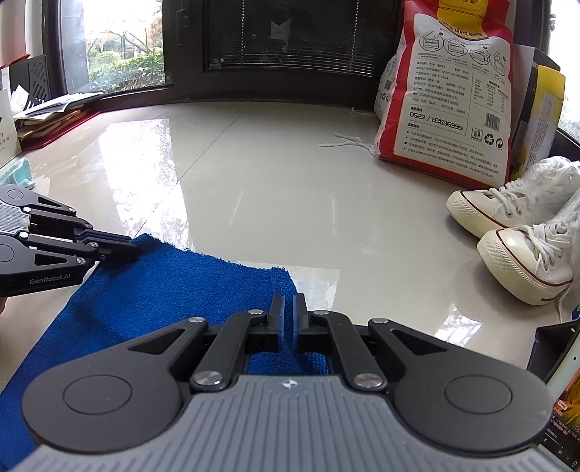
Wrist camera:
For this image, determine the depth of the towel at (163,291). 17.4 cm.
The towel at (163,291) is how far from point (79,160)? 46.8 cm.
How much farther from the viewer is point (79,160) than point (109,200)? 11.1 cm.
